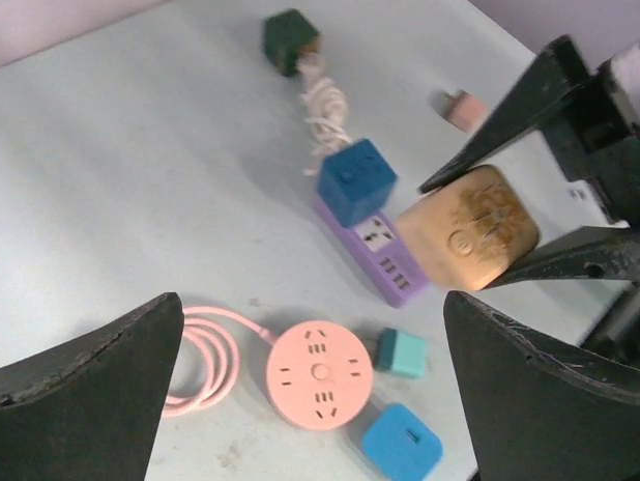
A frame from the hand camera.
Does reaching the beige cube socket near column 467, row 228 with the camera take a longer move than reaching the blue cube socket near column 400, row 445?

No.

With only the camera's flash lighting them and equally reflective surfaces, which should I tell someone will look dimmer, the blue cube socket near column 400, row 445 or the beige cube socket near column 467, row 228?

The blue cube socket.

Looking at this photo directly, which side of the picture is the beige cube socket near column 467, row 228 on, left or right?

Right.

